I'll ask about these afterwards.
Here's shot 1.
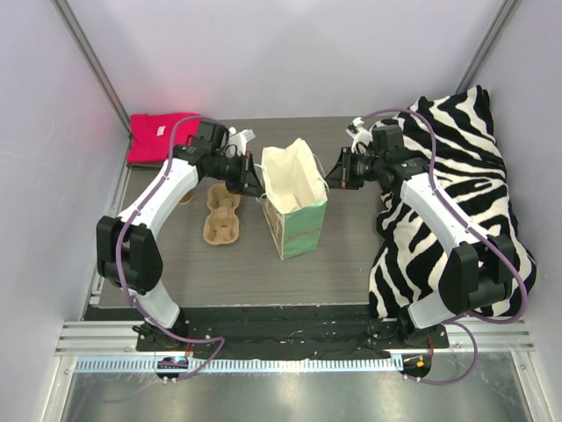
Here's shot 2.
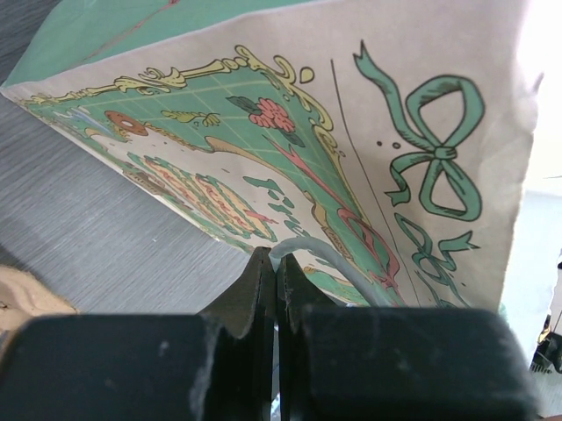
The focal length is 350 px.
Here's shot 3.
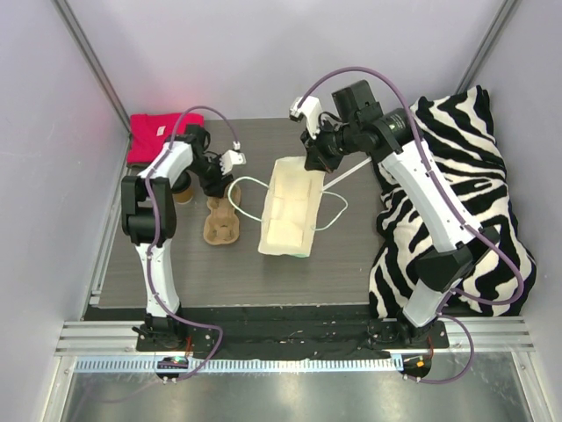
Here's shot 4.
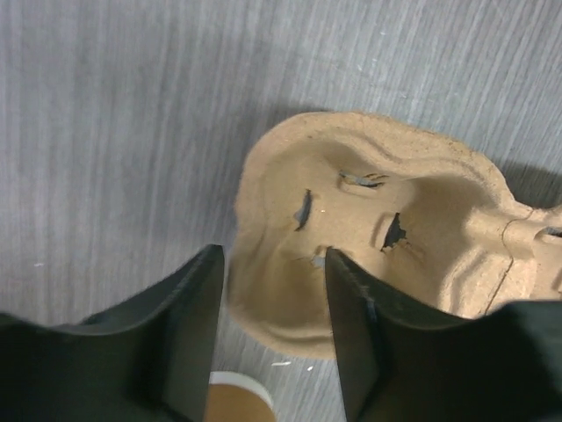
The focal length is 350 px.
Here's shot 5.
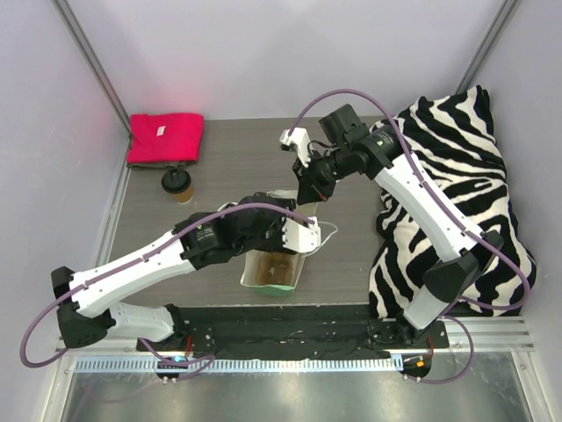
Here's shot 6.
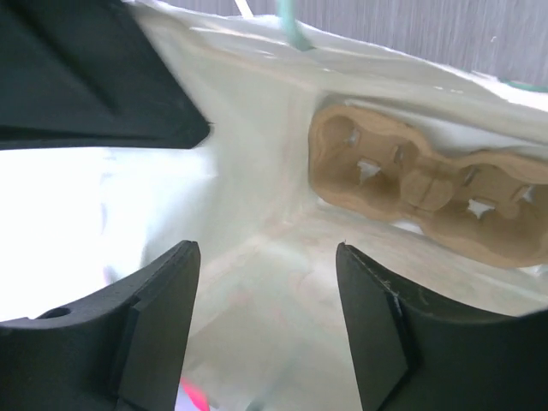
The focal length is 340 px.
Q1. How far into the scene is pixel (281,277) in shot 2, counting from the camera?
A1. 4.1 inches

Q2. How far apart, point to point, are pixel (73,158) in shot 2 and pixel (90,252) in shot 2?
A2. 2.9 inches

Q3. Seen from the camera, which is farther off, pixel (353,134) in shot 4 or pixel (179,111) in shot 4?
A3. Pixel (179,111) in shot 4

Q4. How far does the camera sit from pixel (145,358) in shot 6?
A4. 3.4 inches

